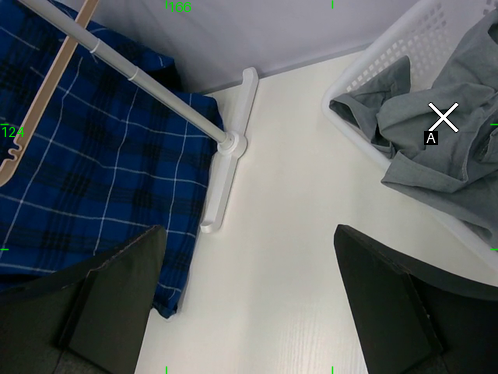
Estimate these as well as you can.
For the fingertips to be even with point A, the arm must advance 0.208 m.
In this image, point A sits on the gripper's right.
